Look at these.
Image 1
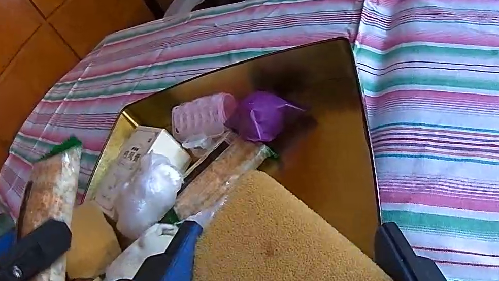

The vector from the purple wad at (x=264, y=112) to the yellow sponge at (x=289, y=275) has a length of 184 mm.
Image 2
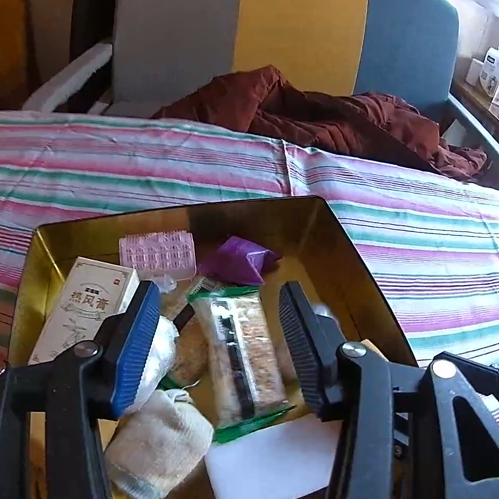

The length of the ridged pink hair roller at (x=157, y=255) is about 65 mm.
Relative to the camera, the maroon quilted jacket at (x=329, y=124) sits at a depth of 543 mm.
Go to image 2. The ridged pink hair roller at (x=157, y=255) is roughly 42 mm across.
